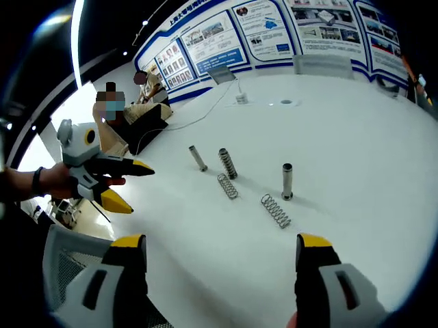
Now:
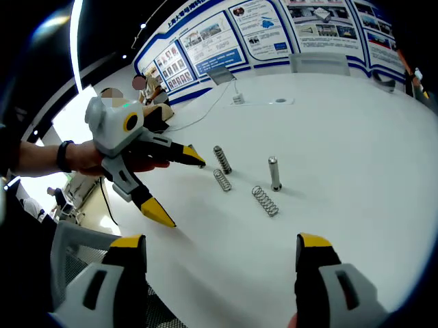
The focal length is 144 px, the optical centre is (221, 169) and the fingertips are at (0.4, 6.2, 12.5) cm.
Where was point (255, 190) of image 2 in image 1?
[265, 199]
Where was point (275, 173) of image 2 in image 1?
[288, 182]
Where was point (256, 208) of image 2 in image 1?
[266, 218]
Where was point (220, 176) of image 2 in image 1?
[225, 181]
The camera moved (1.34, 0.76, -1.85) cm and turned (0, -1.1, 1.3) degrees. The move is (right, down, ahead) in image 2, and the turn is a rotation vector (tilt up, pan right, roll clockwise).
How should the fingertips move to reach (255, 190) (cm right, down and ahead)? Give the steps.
Match in image 1: (265, 199)
Lens distortion: small
With the camera's turn undone = (265, 199) rotated by (0, 1.1, -1.3) degrees = (269, 198)
Disparity in x = 269 - 255 = 14 px
Pixels from centre = 269 - 221 = 48 px
Depth = (focal length * move right - pixels from centre * move ahead) / disparity = (144 * 1.34 - 48 * (-1.85)) / 14 = (192.96 - (-88.8)) / 14 = 281.76 / 14 = 20.1 cm
Right of the camera: about 4.8 cm
Down from the camera: about 3.1 cm
From the fingertips = (right, down, depth) - fingertips = (4.8, 3.1, 20.1) - (0.4, 6.2, 12.5) = (4.4, -3.1, 7.6) cm
Would closing now pinch that exact spot? no
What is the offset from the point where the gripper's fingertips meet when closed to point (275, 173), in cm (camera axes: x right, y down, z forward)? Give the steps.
Match in image 1: (288, 182)
Lens distortion: too large to triangulate
Estimated depth: about 18.0 cm
Right of the camera: about 7.0 cm
Down from the camera: about 0.6 cm
From the fingertips = (right, down, depth) - fingertips = (7.0, 0.6, 18.0) - (0.4, 6.2, 12.5) = (6.6, -5.6, 5.5) cm
Would closing now pinch that exact spot? no
